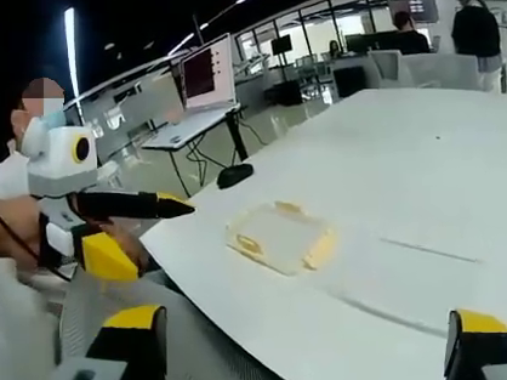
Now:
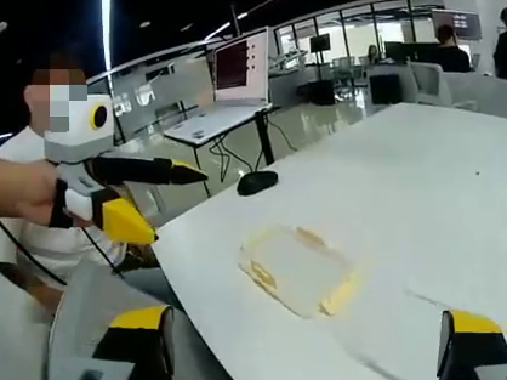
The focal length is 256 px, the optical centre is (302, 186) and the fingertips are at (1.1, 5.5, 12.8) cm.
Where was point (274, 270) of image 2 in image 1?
[258, 239]
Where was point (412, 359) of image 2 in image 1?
[396, 294]
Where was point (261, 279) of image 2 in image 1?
[247, 249]
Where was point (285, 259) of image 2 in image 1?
[268, 230]
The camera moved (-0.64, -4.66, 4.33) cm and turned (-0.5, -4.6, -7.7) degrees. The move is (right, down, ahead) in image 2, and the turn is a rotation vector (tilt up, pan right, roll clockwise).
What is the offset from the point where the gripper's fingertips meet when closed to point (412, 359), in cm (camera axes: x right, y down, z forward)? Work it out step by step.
Match in image 1: (396, 294)
Lens distortion: too large to triangulate
Depth by eye ≈ 20.3 cm
Right of the camera ≈ 11.5 cm
Down from the camera ≈ 18.0 cm
Offset = (right, down, depth) − fingertips = (11.5, 18.0, 20.3) − (1.1, 5.5, 12.8) = (10.4, 12.5, 7.5) cm
Between the fingers? no
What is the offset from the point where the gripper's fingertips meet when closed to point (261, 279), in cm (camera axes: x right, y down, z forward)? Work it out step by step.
Match in image 1: (247, 249)
Lens distortion: too large to triangulate
Depth by eye ≈ 33.6 cm
Right of the camera ≈ -5.6 cm
Down from the camera ≈ 12.9 cm
Offset = (right, down, depth) − fingertips = (-5.6, 12.9, 33.6) − (1.1, 5.5, 12.8) = (-6.7, 7.4, 20.8) cm
Between the fingers? no
